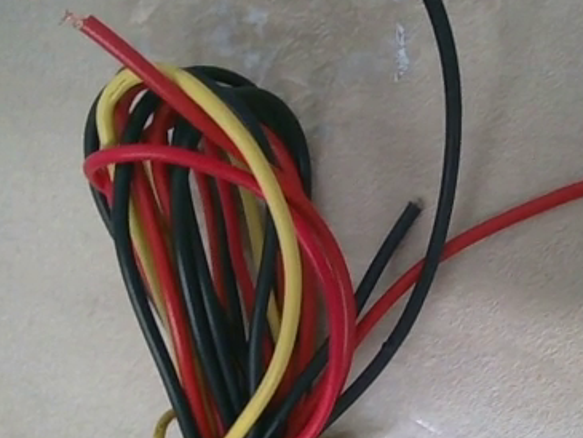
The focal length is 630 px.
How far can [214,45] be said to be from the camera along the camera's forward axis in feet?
0.535

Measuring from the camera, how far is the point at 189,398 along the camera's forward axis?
0.133m

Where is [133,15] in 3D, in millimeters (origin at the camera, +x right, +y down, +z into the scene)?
(-40, -52, 173)

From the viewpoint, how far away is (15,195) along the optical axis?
195mm

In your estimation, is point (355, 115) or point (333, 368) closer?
point (333, 368)

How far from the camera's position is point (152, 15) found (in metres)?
0.170

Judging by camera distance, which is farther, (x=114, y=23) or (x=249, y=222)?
(x=114, y=23)

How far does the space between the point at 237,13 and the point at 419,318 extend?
86 mm

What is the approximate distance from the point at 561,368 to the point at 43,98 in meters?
0.155

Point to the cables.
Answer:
(203,302)

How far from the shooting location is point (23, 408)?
0.200m

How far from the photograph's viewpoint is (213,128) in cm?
11.4

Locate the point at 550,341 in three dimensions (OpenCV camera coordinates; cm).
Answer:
(5.7, 2.7, 13.1)

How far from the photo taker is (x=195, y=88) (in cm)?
11.0

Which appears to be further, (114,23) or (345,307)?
(114,23)

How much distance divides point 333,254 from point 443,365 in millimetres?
44

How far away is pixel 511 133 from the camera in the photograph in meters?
0.132

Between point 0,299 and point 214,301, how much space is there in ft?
0.330
